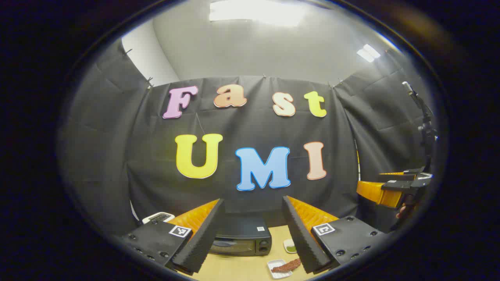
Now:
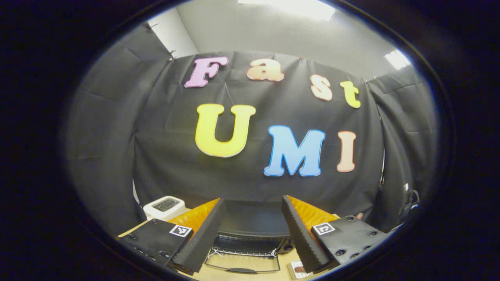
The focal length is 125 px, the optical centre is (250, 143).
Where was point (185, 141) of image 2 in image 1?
[168, 167]
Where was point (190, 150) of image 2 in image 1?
[174, 174]
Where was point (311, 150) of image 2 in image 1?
[277, 165]
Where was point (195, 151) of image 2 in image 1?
[177, 174]
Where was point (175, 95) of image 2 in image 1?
[156, 126]
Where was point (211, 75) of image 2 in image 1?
[184, 105]
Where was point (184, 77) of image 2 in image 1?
[161, 108]
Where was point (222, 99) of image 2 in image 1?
[195, 129]
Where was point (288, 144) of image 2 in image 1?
[254, 162]
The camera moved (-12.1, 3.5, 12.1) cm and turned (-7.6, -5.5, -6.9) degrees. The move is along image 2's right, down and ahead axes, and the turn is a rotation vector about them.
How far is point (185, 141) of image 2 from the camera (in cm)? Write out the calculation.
Match in image 1: (168, 167)
Lens distortion: too large to triangulate
Estimated depth ≈ 67.5 cm
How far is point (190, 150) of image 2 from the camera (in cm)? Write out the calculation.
Match in image 1: (174, 174)
Lens distortion: too large to triangulate
Estimated depth ≈ 67.2 cm
